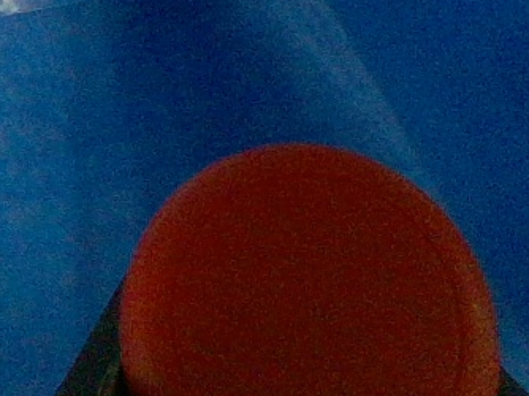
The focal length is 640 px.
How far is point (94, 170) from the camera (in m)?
0.367
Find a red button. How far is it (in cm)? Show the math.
Pixel: (312, 319)
Opposite edges: (119, 315), (494, 315)
Span in the image = 494 − 119 = 375 px
Actual span ≈ 4.0 cm
Distance from the camera = focal length × actual span / span in the image = 640 × 4.0 / 375 = 6.8 cm
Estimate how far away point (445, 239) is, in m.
0.069
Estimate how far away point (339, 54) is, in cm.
41.5
